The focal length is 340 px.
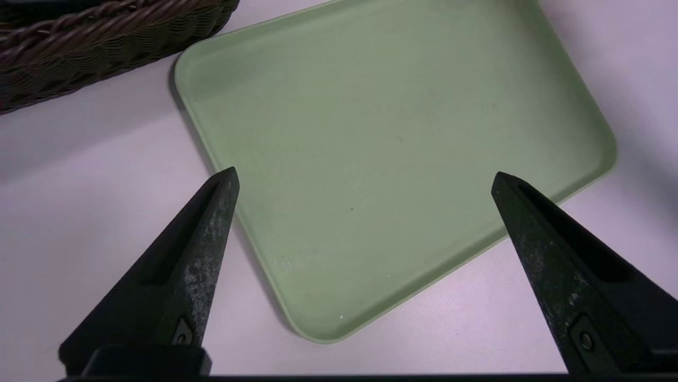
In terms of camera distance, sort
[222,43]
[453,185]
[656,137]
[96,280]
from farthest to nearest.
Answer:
1. [656,137]
2. [453,185]
3. [222,43]
4. [96,280]

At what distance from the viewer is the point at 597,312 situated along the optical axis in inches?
2.84

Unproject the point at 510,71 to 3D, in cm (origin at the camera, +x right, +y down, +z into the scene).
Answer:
(18.2, -12.9, 35.9)

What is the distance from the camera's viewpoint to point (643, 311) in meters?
0.067

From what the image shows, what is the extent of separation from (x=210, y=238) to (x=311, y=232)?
0.190 meters

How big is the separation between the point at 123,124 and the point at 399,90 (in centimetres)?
24.2

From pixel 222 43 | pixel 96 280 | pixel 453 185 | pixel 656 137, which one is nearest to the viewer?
pixel 96 280

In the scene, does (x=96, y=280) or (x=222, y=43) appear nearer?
(x=96, y=280)

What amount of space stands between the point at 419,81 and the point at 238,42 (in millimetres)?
172

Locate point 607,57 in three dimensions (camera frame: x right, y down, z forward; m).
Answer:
(0.314, -0.158, 0.394)

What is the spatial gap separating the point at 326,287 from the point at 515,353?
0.180m

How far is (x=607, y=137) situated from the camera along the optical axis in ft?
1.201

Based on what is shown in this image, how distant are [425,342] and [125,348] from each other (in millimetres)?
271

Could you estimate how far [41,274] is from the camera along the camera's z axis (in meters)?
0.241

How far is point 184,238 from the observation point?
0.289 ft

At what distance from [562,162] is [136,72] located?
0.412 m

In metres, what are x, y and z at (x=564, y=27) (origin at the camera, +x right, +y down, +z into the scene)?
(0.261, -0.191, 0.390)

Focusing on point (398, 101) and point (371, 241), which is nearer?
point (371, 241)

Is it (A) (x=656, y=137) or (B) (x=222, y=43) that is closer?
(B) (x=222, y=43)

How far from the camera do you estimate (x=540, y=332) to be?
308 millimetres

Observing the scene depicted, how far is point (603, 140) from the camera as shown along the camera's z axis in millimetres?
366

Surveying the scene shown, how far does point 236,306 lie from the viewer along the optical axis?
0.262 m

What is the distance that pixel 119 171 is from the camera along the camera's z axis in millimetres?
265
